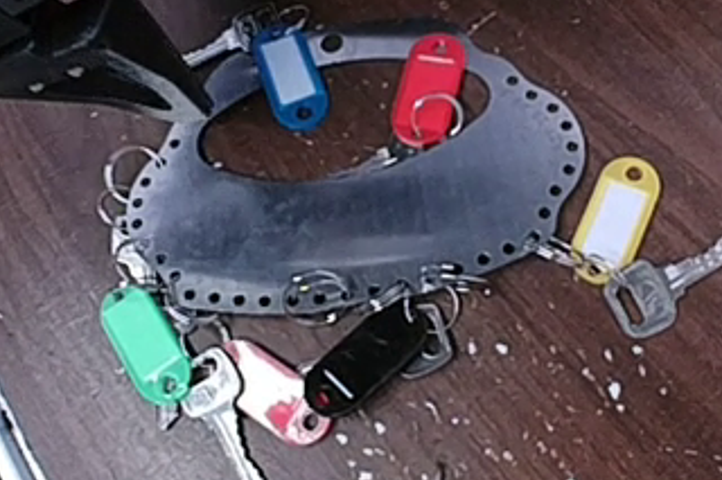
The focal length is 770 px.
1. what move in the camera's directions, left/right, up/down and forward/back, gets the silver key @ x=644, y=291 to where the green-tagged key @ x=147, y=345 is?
Left by 17.2cm, down by 2.1cm, forward by 0.7cm
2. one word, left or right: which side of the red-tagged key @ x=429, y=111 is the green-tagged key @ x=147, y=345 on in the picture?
Left
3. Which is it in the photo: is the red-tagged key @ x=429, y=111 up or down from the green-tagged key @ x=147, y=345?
Up
